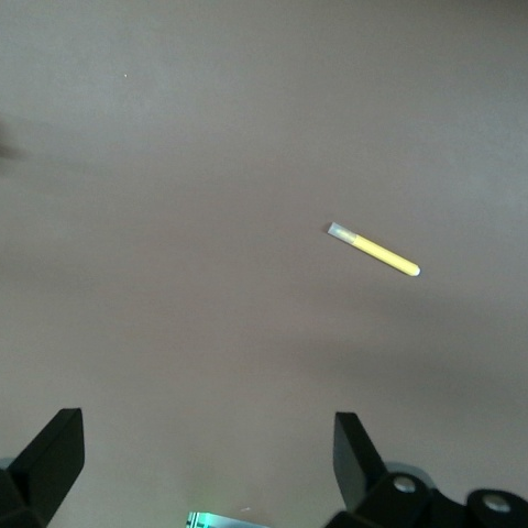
On the wrist cam picture, the yellow pen is away from where the fingers aim, vertically, by 3.6 cm up.
The axial distance from the jaws to the yellow pen is 39.7 cm.
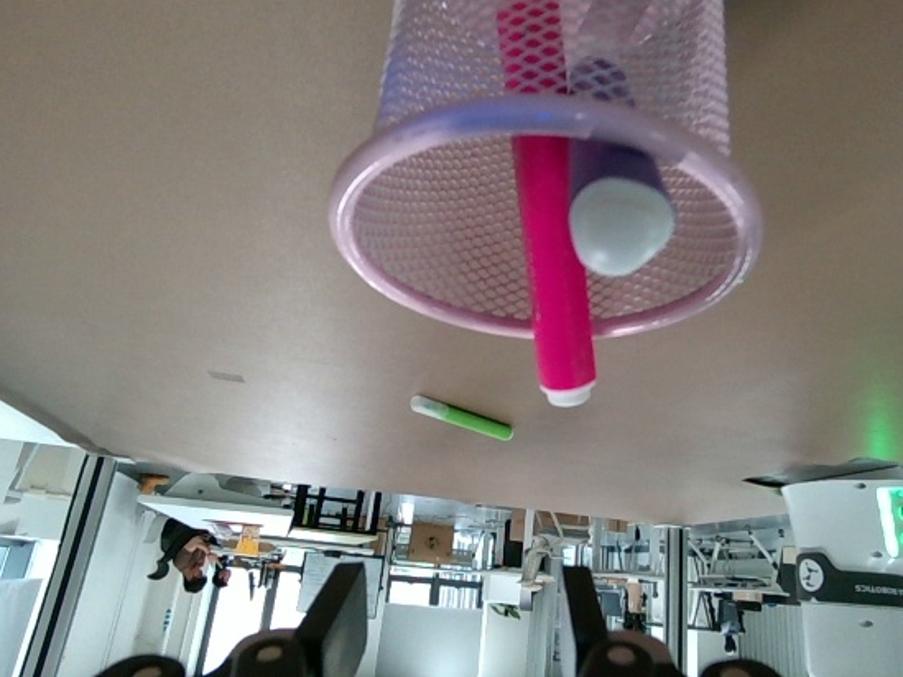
On the wrist cam picture, the purple pen near (612, 194) is away from where the fingers aim, vertically, by 9.4 cm up.
